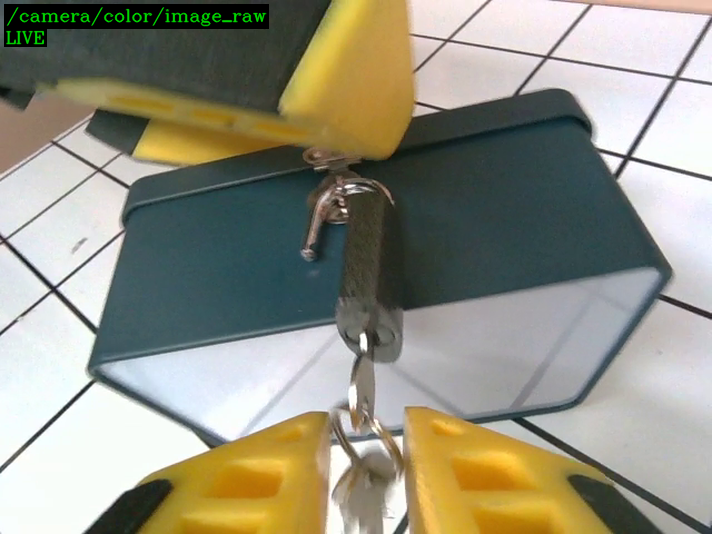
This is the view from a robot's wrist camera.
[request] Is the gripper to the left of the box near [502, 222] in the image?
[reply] Yes
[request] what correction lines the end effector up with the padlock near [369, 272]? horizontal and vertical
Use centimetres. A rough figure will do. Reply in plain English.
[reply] To line the gripper up with the padlock near [369, 272], it should move 0 centimetres right and 3 centimetres up.
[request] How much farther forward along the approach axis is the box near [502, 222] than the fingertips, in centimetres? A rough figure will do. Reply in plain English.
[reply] The box near [502, 222] lies ahead of the gripper tips, along the gripper axis, by 5 centimetres.
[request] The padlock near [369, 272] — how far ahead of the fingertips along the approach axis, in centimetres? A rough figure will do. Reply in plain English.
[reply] Along the tool axis, the padlock near [369, 272] sits beyond the tool tip by 2 centimetres.
